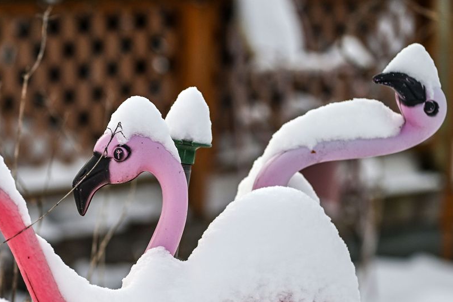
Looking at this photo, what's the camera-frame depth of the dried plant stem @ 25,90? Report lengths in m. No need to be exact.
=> roughly 1.61 metres
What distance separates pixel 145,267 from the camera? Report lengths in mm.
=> roughly 1426 millimetres
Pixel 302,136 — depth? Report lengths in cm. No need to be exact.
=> roughly 157 centimetres
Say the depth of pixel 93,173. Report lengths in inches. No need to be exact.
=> roughly 55 inches
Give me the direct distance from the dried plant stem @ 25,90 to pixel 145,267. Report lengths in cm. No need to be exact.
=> roughly 33 centimetres
